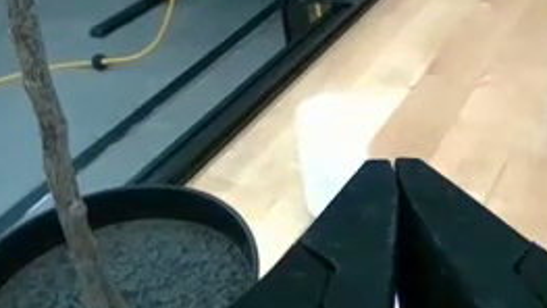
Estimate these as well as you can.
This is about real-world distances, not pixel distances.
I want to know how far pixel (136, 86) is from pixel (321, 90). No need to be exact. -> 180 cm
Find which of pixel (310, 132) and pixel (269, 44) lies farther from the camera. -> pixel (269, 44)
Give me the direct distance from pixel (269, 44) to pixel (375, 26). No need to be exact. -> 175 cm
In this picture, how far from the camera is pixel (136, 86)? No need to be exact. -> 225 cm
